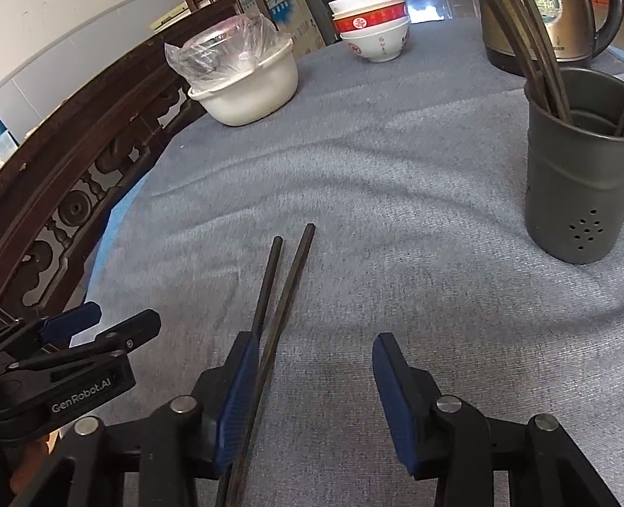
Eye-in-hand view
(1) What's the depth to point column 444, row 296?
A. 7.8 inches
B. 42.0 inches
C. 13.6 inches
D. 23.9 inches
Solution: A
(2) For the log: distance between point column 444, row 296 and point column 265, row 29?
A. 17.0 inches
B. 8.0 inches
Solution: A
(3) I'd like the distance from the camera to point column 80, row 60.
A. 21.5 inches
B. 45.9 inches
Solution: B
(4) What distance is there between point column 80, row 60 and point column 128, row 45?
A. 27.2 inches
B. 13.3 inches
Solution: B
